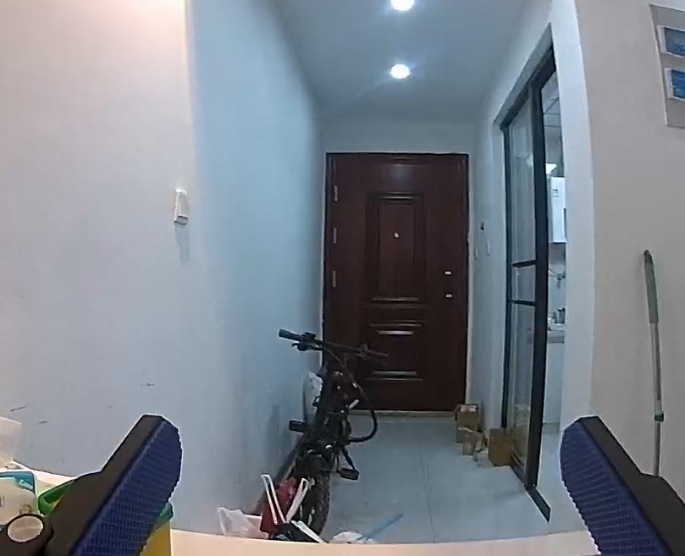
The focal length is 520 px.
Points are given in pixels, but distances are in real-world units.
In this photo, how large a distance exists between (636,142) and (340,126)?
3.05 m

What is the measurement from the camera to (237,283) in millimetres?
1995

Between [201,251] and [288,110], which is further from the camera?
[288,110]

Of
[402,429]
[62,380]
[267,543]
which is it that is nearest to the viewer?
[267,543]

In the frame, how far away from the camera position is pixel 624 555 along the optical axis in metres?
0.08

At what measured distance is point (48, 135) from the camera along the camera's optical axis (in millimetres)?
796

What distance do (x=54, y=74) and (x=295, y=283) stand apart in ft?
7.89

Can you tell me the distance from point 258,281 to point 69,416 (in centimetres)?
145.7

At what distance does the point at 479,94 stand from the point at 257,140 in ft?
6.43

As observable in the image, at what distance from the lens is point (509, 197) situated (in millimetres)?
3170

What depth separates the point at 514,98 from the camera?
278.4 cm

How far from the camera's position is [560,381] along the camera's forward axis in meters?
2.42

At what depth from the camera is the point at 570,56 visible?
1.68m

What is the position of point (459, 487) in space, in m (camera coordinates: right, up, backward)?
(0.622, -1.134, -2.611)

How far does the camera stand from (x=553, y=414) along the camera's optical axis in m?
2.45

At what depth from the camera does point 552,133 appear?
97.33 inches

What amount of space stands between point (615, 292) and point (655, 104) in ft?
2.29

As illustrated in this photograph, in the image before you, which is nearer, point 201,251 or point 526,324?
point 201,251

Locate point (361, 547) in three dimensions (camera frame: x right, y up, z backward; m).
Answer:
(0.021, -0.334, -0.585)

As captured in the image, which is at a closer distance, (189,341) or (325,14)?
(189,341)

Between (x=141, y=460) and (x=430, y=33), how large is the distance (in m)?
2.92

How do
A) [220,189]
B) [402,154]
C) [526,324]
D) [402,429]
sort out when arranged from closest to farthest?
[220,189]
[526,324]
[402,429]
[402,154]

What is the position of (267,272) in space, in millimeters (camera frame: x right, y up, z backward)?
(-359, 24, -2499)
